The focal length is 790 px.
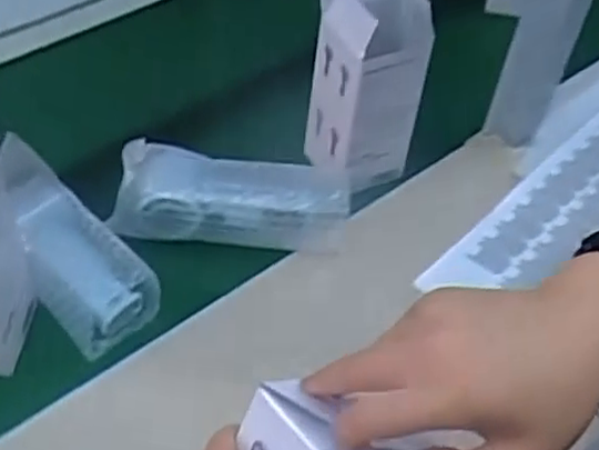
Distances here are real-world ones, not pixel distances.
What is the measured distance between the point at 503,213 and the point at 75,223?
38.3 cm

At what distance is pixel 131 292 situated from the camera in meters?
0.61

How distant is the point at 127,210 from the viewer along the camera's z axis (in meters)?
0.68

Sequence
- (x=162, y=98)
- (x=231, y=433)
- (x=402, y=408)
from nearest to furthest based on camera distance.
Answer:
(x=402, y=408) < (x=231, y=433) < (x=162, y=98)

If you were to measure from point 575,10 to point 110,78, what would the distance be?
18.52 inches

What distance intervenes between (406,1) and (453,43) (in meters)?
0.10

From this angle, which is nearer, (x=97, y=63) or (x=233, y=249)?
(x=233, y=249)

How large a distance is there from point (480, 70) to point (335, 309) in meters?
0.31

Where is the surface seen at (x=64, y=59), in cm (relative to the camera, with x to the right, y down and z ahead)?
(-25.9, -18.3, 85.1)

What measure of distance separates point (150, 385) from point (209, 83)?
1.114ft

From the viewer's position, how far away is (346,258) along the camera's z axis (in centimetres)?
71.1

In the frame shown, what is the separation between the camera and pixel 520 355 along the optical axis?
13.03 inches

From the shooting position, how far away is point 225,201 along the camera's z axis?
2.205 ft

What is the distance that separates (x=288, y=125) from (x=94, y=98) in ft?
0.79

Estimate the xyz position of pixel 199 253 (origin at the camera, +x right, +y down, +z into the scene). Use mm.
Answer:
(-91, 26, 711)

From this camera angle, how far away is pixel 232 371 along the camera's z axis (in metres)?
0.67

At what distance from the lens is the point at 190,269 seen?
722mm

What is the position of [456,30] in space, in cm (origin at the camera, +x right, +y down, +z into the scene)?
(14.6, -18.2, 75.4)

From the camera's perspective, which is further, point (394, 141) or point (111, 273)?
point (394, 141)

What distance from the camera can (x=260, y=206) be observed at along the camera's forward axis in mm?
674

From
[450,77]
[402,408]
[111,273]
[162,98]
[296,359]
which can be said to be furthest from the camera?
[162,98]

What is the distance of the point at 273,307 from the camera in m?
0.68

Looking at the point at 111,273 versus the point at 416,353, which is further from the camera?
the point at 111,273
